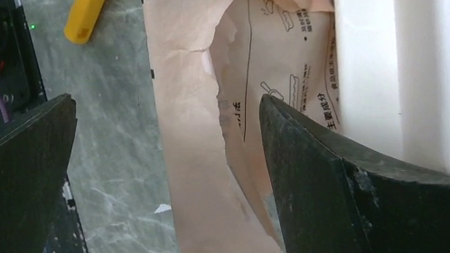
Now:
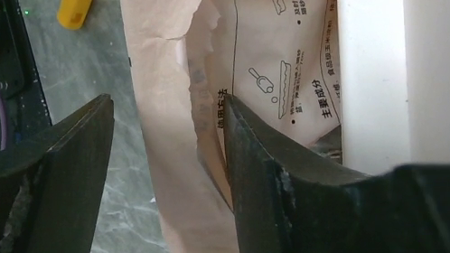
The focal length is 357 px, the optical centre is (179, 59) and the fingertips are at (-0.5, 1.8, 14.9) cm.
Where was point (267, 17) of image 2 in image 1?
[277, 33]
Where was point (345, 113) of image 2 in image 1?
[344, 123]
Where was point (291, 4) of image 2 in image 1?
[298, 22]
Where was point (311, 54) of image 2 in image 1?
[316, 69]
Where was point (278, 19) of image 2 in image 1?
[287, 35]
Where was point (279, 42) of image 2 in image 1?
[288, 57]
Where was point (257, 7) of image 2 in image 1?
[269, 24]
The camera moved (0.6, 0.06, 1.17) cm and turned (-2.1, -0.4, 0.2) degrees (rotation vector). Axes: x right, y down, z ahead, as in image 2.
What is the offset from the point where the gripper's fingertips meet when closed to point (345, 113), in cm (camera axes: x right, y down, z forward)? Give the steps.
Match in image 1: (344, 123)
Lens distortion: small
With the camera's turn undone = (344, 123) rotated by (2.1, 0.4, -0.2) degrees = (346, 109)
Shift in y = 109 - 113 = -4 px, too small to triangulate
Depth by eye ~ 13.1 cm
Right of the camera = (x - centre x) * depth / focal length = (345 - 179) * 13.1 / 357 = 6.1 cm
Down from the camera = (y - centre y) * depth / focal length = (113 - 59) * 13.1 / 357 = 2.0 cm
From the fingertips = (right, down, depth) - fingertips = (6.1, 2.0, 13.1) - (-0.5, 1.8, 14.9) = (6.6, 0.2, -1.8) cm
Between the fingers? no
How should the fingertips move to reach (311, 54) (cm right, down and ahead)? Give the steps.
Match in image 1: (316, 69)
Lens distortion: small
With the camera's turn undone = (316, 69) rotated by (2.1, 0.4, -0.2) degrees = (319, 55)
Shift in x = 319 - 311 = 8 px, too small to triangulate
Depth by eye ~ 15.1 cm
Right of the camera = (x - centre x) * depth / focal length = (311 - 179) * 15.1 / 357 = 5.6 cm
Down from the camera = (y - centre y) * depth / focal length = (54 - 59) * 15.1 / 357 = -0.2 cm
From the fingertips = (right, down, depth) - fingertips = (5.6, -0.2, 15.1) - (-0.5, 1.8, 14.9) = (6.1, -2.0, 0.2) cm
Between the fingers? no
